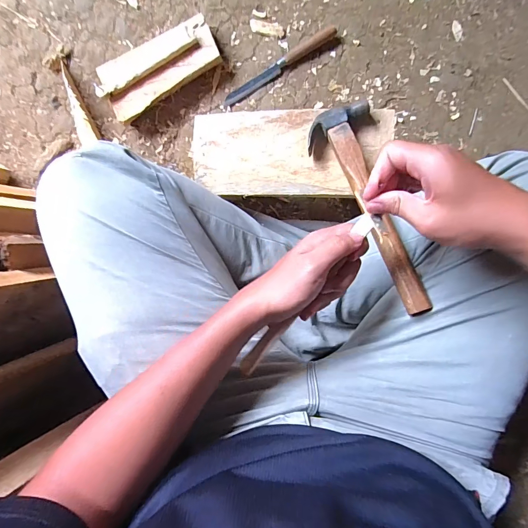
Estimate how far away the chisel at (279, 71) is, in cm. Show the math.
Opposite edges: (223, 106), (336, 28)
Actual size: about 23.2 cm
Size in pixels = sqrt((336 - 223)^2 + (106 - 28)^2) = 137 px
Focal length: about 350 px
Distance from the camera = focal length * actual size / size in pixels = 350 * 23.2 / 137 = 59.3 cm
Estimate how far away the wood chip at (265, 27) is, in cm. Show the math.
Opposite edges: (249, 25), (285, 32)
Actual size: about 6.1 cm
Size in pixels = sqrt((285 - 249)^2 + (32 - 25)^2) = 37 px
Distance from the camera = focal length * actual size / size in pixels = 350 * 6.1 / 37 = 57.7 cm
